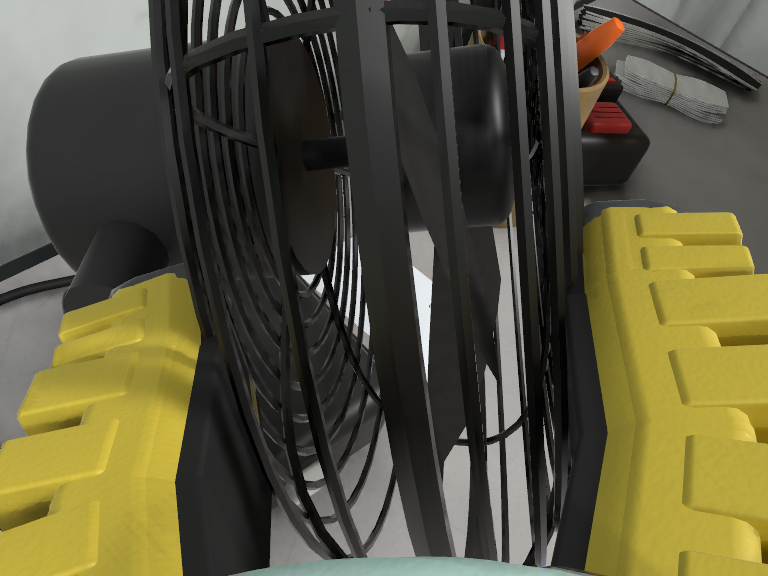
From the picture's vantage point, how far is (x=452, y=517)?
33.1 cm

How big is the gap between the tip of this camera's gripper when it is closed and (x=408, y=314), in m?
0.039

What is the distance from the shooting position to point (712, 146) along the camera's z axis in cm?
63.0

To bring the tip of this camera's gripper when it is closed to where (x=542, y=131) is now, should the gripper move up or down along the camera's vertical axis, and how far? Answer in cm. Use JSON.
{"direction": "up", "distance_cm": 2.9}

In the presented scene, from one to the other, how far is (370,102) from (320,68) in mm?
159

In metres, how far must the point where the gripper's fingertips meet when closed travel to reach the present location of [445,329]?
0.081

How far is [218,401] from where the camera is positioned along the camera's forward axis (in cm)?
9.5

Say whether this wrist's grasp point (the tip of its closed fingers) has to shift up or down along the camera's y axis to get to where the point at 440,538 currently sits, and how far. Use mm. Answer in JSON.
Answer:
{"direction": "down", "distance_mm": 24}

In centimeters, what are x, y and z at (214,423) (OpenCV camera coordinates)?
(-2.2, 1.7, 9.1)

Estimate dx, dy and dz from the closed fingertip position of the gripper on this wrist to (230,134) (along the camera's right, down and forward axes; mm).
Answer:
(-32, -39, 19)

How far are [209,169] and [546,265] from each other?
0.337 feet

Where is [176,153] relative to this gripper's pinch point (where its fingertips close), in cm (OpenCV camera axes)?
(-3.1, -2.8, -2.1)

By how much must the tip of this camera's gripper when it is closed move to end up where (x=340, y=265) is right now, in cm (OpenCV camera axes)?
(-1.7, -1.7, 11.0)

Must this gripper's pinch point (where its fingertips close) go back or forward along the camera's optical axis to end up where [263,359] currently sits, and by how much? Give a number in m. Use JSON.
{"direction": "forward", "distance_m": 0.034}

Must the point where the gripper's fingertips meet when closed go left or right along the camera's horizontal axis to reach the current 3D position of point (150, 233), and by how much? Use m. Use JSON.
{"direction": "left", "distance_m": 0.057}

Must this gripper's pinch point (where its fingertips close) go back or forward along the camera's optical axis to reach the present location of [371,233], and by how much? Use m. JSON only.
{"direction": "back", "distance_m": 0.042}

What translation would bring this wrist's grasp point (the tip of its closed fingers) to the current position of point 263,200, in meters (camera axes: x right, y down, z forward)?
(-0.030, -0.029, 0.041)

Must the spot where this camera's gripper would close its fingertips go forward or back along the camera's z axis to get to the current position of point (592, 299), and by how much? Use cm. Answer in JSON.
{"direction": "back", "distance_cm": 2.3}

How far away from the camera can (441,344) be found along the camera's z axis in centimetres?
19.5

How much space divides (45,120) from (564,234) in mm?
127
